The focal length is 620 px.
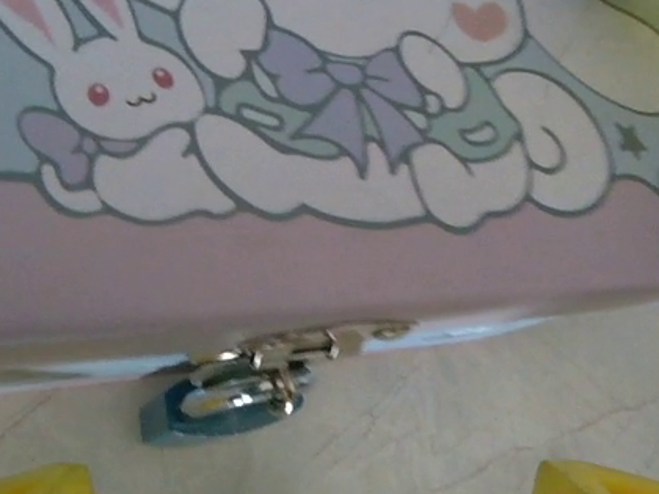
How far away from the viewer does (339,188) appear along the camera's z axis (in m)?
0.067

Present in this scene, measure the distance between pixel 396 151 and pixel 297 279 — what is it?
0.068 feet

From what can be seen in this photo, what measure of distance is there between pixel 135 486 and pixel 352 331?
7.0 cm

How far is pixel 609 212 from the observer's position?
8.6cm

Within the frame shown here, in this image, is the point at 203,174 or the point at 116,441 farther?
the point at 116,441

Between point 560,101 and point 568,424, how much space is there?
11.0 cm

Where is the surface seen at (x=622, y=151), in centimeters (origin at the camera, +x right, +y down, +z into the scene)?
(4.2, -1.4, 9.0)

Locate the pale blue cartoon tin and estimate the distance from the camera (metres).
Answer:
[286,88], 0.067 metres

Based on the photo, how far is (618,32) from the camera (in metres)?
0.098

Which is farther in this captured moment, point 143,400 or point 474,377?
point 474,377

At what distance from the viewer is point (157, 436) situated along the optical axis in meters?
0.114

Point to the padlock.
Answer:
(226, 402)

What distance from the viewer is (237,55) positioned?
6.5 centimetres

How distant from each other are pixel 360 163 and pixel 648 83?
0.057 metres

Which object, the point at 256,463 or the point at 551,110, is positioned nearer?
the point at 551,110

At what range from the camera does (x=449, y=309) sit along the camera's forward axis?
70 millimetres

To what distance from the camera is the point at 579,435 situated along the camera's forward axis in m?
0.168

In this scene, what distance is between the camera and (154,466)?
11.8cm

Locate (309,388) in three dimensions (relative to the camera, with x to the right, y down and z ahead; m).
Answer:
(-0.004, 0.032, 0.137)
